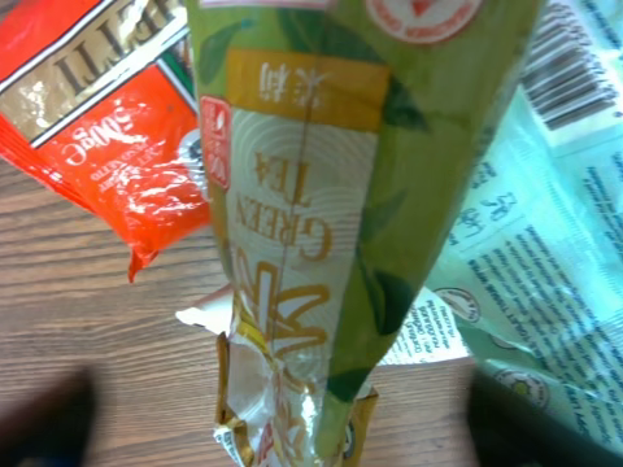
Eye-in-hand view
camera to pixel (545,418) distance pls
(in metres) 0.071 m
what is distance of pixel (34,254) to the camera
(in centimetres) 17.7 cm
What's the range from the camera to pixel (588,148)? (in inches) 3.6 in
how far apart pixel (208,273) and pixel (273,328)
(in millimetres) 115 mm
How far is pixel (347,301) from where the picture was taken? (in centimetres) 6.7 cm
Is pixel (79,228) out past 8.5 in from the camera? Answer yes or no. no
